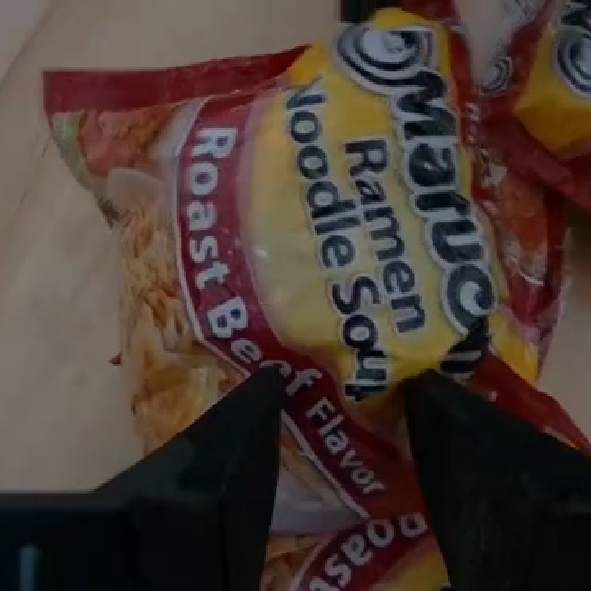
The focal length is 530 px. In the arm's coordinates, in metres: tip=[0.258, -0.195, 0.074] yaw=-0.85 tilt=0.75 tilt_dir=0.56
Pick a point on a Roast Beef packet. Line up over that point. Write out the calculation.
Roast Beef packet: pixel (330, 230)
Where the gripper would land: (350, 393)
Gap right in the picture ≈ -0.008 m
Gap up in the picture ≈ 0.023 m
Picture right, in the arm's axes = (cos(yaw), sin(yaw)) = (cos(-0.85), sin(-0.85)) = (0.660, -0.751)
Picture up, in the arm's axes = (-sin(yaw), cos(yaw)) = (0.751, 0.660)
Move = gap right × picture right + gap up × picture up = -0.008 × (0.660, -0.751) + 0.023 × (0.751, 0.660) = (0.012, 0.021) m
New position = tip + move = (0.258, -0.195) + (0.012, 0.021) = (0.270, -0.174) m
Distance to move = √(0.012² + 0.021²) = 0.024 m
Already lined up (within 0.02 m)? 0.024 ≥ 0.02, so no
